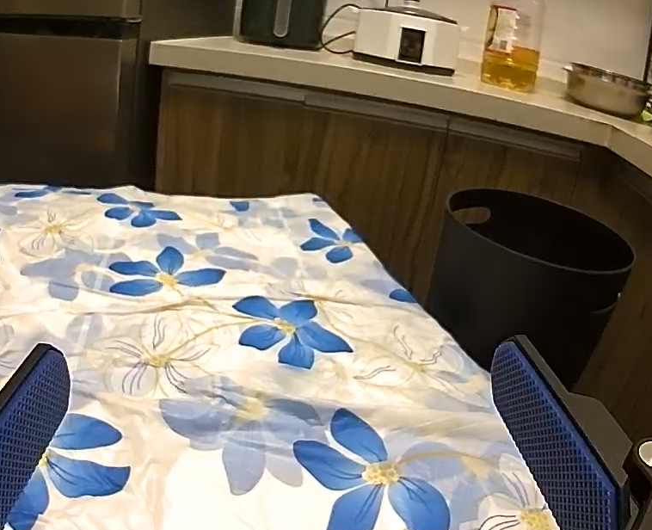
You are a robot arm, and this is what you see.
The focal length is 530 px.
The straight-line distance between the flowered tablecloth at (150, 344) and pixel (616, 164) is 96.1 cm.
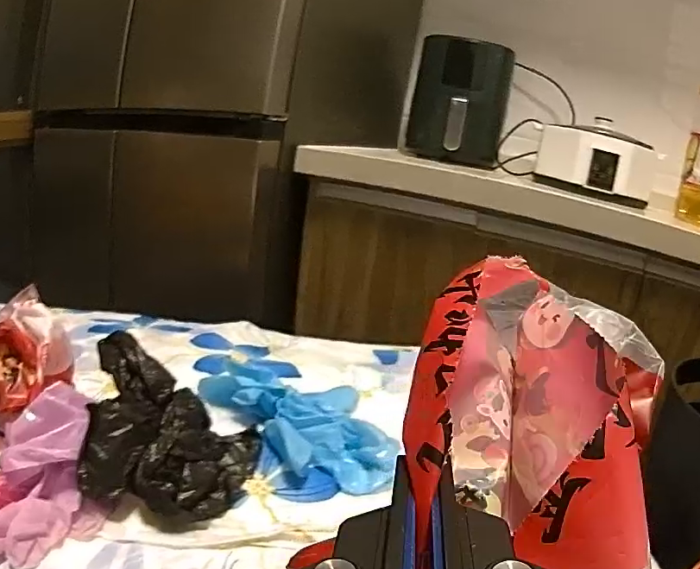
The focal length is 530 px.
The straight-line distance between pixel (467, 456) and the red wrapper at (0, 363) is 30.7 cm.
